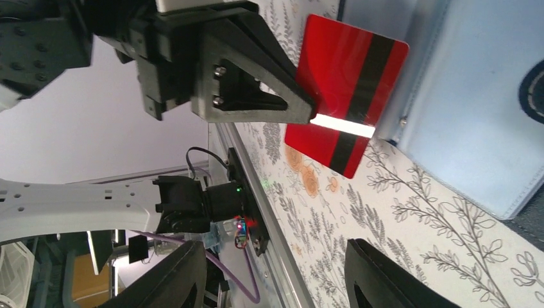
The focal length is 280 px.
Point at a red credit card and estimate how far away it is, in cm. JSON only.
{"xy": [352, 59], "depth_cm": 13.7}
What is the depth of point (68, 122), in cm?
59.1
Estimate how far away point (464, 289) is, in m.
0.138
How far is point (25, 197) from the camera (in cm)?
32.1
